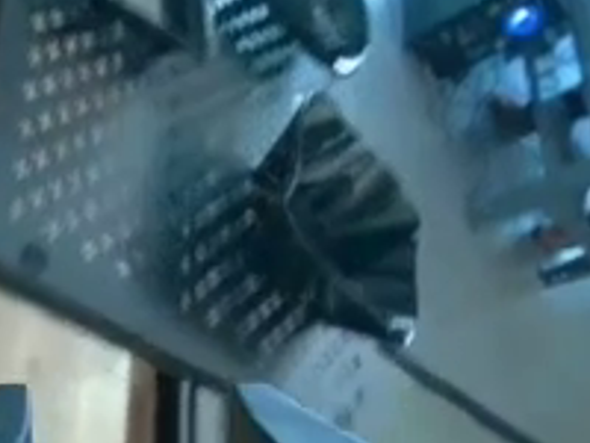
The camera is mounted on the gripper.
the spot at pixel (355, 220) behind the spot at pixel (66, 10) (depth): 0.09 metres.
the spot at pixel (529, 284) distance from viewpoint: 3.76 metres.
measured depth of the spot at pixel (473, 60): 3.75 metres.
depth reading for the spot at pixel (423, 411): 2.72 metres.
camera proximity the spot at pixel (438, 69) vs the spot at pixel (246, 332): The spot at pixel (246, 332).
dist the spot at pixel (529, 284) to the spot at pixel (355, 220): 3.42 metres.
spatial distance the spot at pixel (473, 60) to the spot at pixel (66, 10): 3.50 metres.
